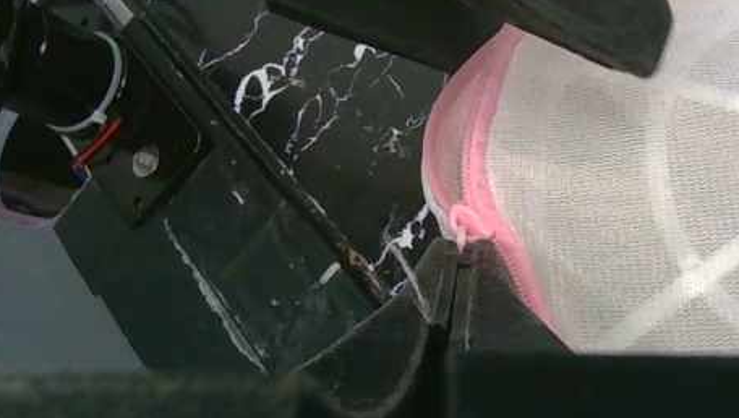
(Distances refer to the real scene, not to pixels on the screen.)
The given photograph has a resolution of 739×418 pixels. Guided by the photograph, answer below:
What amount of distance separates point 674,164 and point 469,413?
0.387 feet

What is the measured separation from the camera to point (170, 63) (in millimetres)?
451

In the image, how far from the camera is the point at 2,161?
510mm

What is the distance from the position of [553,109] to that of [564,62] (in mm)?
11

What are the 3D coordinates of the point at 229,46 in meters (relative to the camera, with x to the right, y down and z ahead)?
(-0.080, -0.096, 0.429)

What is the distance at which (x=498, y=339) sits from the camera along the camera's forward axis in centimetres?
8.8

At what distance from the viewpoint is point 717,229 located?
130 mm

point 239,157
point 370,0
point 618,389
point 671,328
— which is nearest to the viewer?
point 618,389

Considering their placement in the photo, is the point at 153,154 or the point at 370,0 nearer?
the point at 370,0

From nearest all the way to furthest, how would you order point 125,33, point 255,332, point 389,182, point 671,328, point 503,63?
1. point 671,328
2. point 503,63
3. point 389,182
4. point 255,332
5. point 125,33

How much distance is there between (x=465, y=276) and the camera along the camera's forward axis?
0.117 metres

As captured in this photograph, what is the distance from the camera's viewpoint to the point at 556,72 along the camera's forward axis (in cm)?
14.9

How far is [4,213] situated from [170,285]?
0.155 metres

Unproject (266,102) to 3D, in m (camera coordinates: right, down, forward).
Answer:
(-0.055, -0.059, 0.405)

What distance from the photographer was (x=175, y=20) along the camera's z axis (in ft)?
1.502

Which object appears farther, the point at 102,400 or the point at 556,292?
the point at 556,292

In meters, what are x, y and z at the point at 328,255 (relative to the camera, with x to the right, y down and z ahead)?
(-0.019, 0.023, 0.363)

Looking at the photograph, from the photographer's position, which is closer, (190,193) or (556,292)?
(556,292)

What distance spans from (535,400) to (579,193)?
0.115 m

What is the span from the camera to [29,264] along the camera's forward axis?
1.555ft

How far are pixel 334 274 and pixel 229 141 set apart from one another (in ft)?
0.358

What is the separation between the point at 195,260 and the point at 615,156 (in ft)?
1.002

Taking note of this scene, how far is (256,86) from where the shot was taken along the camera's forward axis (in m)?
0.411
